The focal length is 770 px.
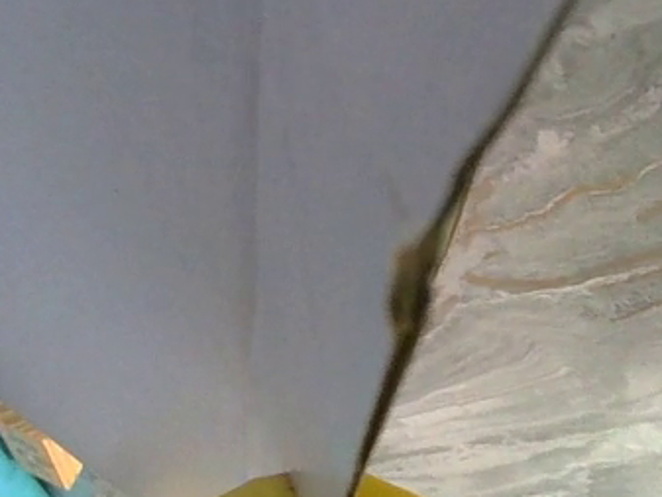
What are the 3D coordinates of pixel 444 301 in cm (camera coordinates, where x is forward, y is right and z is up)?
(17.0, 2.5, -1.1)

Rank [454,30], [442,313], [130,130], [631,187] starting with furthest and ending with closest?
[442,313] > [130,130] > [631,187] > [454,30]

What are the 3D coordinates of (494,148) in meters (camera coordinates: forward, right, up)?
(0.133, 0.028, 0.017)

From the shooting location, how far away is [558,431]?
0.189 meters

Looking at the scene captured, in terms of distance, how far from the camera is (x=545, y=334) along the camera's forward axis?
0.164m

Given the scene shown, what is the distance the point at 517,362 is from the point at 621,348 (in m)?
0.025

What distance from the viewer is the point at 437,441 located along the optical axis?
21.7 centimetres

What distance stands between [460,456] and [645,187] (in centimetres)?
11.5

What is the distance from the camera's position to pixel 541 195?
136 mm

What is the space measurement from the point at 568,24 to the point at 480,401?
0.357 ft

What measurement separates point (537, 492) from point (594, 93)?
135 mm

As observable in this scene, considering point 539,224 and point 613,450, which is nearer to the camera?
point 539,224

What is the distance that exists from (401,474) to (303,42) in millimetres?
165

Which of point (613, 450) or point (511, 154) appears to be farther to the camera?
point (613, 450)

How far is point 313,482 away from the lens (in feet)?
0.268

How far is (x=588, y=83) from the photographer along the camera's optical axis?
0.382 ft

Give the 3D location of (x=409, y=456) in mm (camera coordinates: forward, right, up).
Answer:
(231, 23, -62)

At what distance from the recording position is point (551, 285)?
0.153 m

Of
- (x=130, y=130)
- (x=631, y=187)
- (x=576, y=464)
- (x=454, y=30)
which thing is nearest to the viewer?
(x=454, y=30)

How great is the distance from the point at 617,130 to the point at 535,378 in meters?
0.074

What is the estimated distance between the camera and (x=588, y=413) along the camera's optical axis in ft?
0.586

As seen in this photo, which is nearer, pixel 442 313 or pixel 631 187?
pixel 631 187

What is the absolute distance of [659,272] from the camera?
0.456ft
